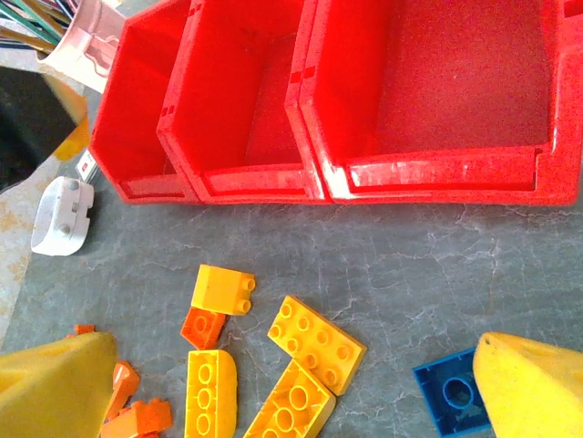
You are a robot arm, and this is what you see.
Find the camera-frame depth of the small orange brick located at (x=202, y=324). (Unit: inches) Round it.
11in
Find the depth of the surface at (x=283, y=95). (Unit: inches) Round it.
12in
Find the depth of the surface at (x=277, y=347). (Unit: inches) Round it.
10in
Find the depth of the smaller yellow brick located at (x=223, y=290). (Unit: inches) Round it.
10in
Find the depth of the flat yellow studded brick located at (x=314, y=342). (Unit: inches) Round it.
9in
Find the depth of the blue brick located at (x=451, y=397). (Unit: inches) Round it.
7in
